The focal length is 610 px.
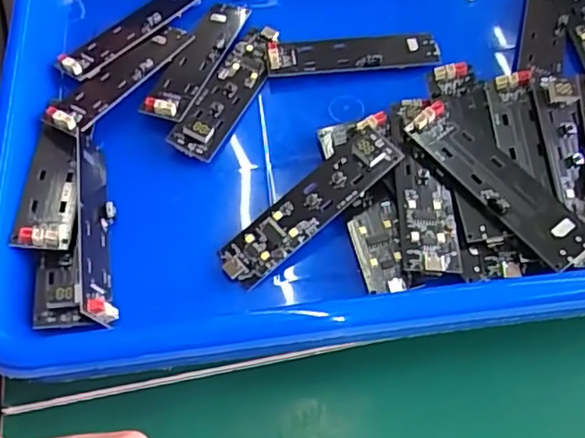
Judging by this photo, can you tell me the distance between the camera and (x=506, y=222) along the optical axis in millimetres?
255

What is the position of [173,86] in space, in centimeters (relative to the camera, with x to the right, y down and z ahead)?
(-6.1, -6.8, 31.3)

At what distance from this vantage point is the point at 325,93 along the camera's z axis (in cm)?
31.7

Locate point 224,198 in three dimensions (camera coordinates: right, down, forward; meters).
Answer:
(-0.032, -0.009, 0.286)

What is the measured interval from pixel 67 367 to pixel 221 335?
0.058 m

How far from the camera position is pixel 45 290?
0.248 meters

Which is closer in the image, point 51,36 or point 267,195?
point 267,195

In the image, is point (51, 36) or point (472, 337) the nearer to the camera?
point (472, 337)

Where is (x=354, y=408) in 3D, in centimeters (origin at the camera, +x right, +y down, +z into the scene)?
(2.6, 7.9, 25.4)

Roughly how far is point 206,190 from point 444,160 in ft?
0.363

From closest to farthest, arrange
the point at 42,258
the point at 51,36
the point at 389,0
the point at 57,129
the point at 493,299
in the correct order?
the point at 493,299, the point at 42,258, the point at 57,129, the point at 51,36, the point at 389,0

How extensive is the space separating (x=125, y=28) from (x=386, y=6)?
161 mm

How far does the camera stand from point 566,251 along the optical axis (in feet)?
0.802

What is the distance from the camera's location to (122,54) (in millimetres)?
321

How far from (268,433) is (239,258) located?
0.242 feet

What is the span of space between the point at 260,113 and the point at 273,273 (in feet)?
0.299

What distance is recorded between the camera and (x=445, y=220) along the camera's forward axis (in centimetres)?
25.7

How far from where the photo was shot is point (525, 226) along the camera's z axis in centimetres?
25.2

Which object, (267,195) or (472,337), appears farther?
(267,195)

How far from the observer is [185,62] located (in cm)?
32.2

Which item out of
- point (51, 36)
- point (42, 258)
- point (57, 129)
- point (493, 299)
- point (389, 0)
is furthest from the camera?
point (389, 0)

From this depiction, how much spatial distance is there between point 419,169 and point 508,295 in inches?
2.78

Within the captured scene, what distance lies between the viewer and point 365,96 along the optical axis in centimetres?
31.7
